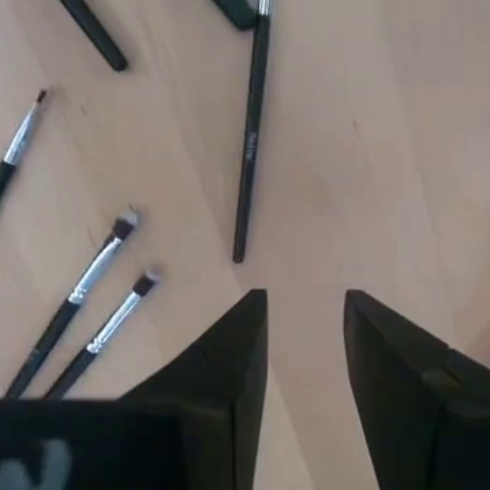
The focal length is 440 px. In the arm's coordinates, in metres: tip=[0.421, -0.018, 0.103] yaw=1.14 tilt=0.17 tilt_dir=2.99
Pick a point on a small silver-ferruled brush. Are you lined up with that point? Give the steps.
Small silver-ferruled brush: at (148, 280)
Where the gripper would land: (300, 246)
Gap right in the picture ≈ -0.071 m
Gap up in the picture ≈ -0.016 m
Picture right, in the arm's axes = (cos(yaw), sin(yaw)) = (cos(1.14), sin(1.14)) = (0.418, 0.909)
Picture up, in the arm's axes = (-sin(yaw), cos(yaw)) = (-0.909, 0.418)
Move = gap right × picture right + gap up × picture up = -0.071 × (0.418, 0.909) + (-0.016) × (-0.909, 0.418) = (-0.015, -0.071) m
Target = tip + move = (0.421, -0.018) + (-0.015, -0.071) = (0.406, -0.089) m
Distance to move = √((-0.015)² + (-0.071)²) = 0.073 m
Lined up (within 0.02 m)? 0.073 ≥ 0.02, so no
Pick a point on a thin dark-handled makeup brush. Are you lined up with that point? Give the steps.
Thin dark-handled makeup brush: at (4, 171)
Where the gripper would land: (300, 246)
Gap right in the picture ≈ -0.130 m
Gap up in the picture ≈ 0.035 m
Picture right, in the arm's axes = (cos(yaw), sin(yaw)) = (cos(1.14), sin(1.14)) = (0.418, 0.909)
Picture up, in the arm's axes = (-sin(yaw), cos(yaw)) = (-0.909, 0.418)
Move = gap right × picture right + gap up × picture up = -0.130 × (0.418, 0.909) + 0.035 × (-0.909, 0.418) = (-0.086, -0.104) m
Target = tip + move = (0.421, -0.018) + (-0.086, -0.104) = (0.335, -0.122) m
Distance to move = √((-0.086)² + (-0.104)²) = 0.135 m
Lined up (within 0.02 m)? 0.135 ≥ 0.02, so no
